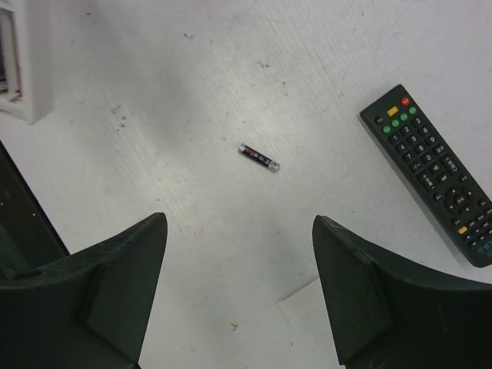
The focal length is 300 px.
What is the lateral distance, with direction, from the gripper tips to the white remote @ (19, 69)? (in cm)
left by 11 centimetres
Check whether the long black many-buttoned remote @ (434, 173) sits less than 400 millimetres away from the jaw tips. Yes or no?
yes
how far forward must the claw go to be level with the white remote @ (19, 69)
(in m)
0.05 metres
